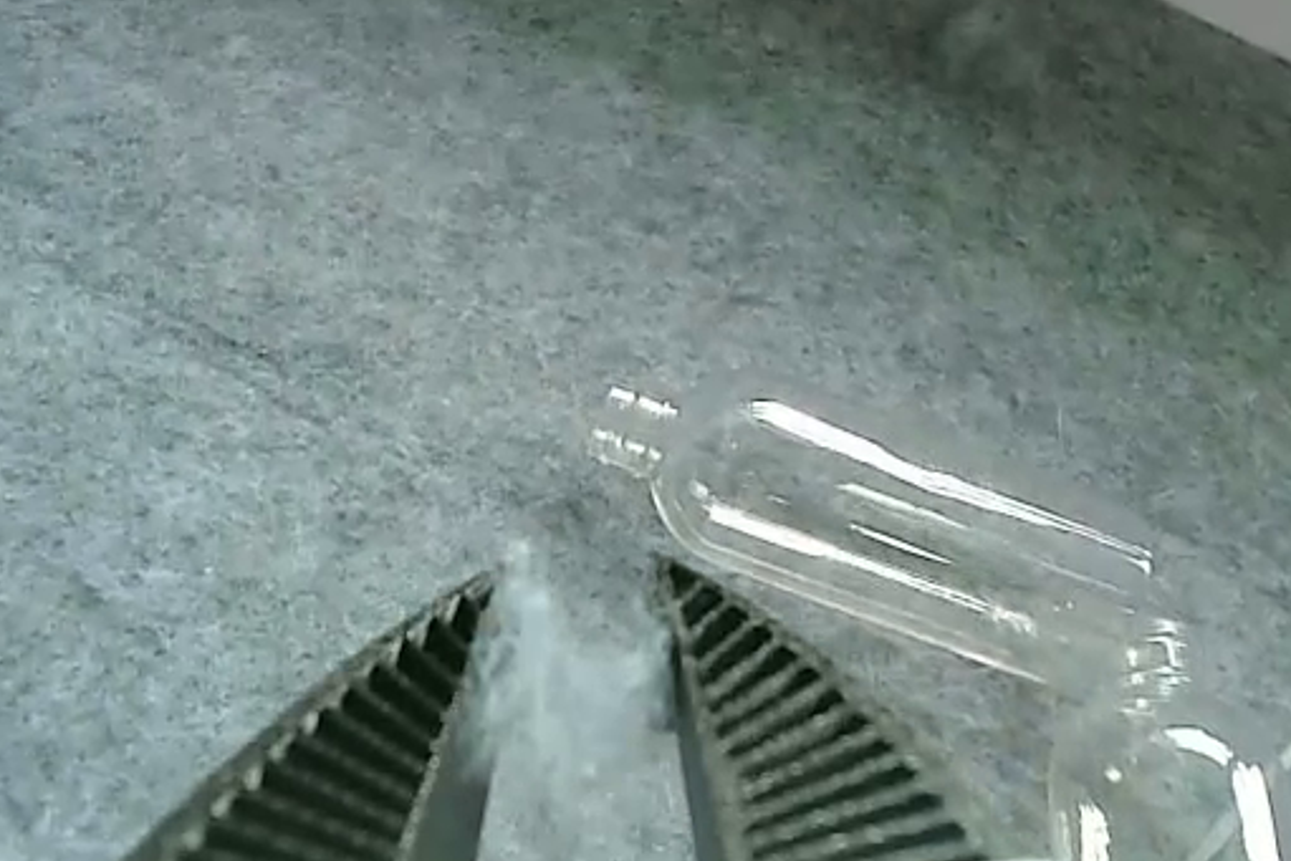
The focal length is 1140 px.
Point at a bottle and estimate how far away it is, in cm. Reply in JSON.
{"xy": [862, 523], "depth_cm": 26.0}
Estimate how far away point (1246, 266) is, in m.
0.337
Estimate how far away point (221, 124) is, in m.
0.280
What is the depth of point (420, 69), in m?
0.305
